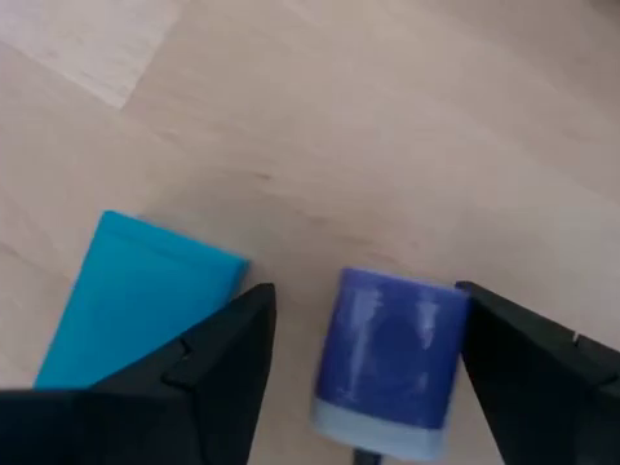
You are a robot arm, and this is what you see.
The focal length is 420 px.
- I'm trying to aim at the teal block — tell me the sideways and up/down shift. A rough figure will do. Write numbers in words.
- Five centimetres to the left; one centimetre up
